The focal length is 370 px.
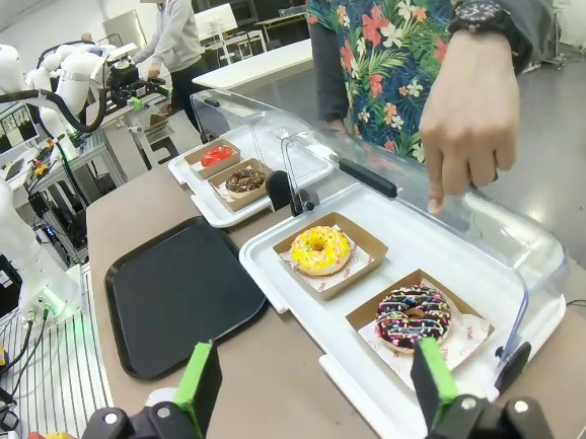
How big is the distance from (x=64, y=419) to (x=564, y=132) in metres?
3.09

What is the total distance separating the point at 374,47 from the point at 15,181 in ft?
7.22

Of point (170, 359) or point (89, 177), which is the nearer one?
point (170, 359)

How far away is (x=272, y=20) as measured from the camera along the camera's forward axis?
4035 mm

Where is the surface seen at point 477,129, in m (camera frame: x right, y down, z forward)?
(0.137, -0.069, 0.245)

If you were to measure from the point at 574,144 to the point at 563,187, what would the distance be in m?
0.59

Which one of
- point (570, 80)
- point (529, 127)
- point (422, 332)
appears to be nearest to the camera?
point (422, 332)

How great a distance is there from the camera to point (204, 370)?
0.12 meters

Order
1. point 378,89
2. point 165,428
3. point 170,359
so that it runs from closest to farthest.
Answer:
point 165,428, point 170,359, point 378,89

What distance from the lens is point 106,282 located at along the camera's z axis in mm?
682

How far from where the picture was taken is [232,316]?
0.54 m

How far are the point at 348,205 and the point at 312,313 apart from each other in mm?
249

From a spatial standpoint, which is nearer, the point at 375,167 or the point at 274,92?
the point at 375,167

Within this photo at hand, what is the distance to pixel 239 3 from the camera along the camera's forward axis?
4163 millimetres

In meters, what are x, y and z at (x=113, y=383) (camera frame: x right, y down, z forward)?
(-0.286, 0.255, 0.487)

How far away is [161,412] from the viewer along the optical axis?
90 mm

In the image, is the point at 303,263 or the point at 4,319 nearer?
the point at 303,263

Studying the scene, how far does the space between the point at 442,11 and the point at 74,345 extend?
1.02 metres

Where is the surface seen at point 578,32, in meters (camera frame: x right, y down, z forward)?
(3.573, -2.426, 3.151)

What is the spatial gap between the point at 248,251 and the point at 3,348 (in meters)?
0.84

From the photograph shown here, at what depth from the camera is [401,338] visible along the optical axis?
0.40 m

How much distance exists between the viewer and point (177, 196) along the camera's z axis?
0.91 metres

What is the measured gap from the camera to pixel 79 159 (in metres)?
1.67
